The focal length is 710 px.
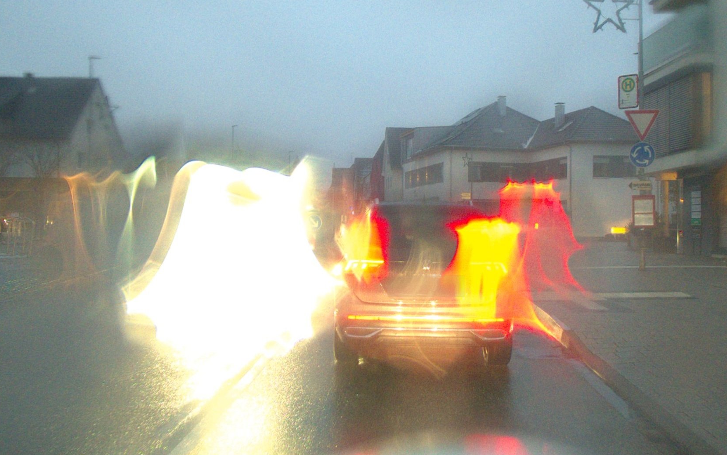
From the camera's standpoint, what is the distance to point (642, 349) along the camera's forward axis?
765 cm

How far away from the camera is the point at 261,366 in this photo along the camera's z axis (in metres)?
7.02

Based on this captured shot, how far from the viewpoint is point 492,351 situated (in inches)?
276

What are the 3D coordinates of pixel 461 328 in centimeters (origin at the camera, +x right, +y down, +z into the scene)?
(88, 87, 640)

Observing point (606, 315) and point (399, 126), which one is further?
point (606, 315)

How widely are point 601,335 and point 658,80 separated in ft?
67.1

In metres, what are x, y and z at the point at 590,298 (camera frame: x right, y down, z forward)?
(3.68, 1.10, 11.42)

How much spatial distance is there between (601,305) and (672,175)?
61.6ft

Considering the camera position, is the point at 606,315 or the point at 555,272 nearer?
the point at 606,315

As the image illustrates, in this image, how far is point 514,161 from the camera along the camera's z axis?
64.0 metres

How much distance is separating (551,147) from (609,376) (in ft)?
183

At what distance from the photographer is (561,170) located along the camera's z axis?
58674 mm

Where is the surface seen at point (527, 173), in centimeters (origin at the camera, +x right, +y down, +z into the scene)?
(1497, -468, 6407)

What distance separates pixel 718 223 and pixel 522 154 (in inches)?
1652

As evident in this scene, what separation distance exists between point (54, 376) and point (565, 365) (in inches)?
193

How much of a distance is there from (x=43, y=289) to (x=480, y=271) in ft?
29.7

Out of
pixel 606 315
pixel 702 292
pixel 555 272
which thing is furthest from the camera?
pixel 555 272

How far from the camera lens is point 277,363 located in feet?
23.9

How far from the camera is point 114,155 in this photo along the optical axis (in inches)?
2657

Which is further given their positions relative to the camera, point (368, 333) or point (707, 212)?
point (707, 212)

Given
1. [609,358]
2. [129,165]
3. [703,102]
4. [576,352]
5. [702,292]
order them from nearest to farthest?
1. [609,358]
2. [576,352]
3. [702,292]
4. [703,102]
5. [129,165]

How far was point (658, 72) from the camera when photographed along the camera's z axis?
25.7m

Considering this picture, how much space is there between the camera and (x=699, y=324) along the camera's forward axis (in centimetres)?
878
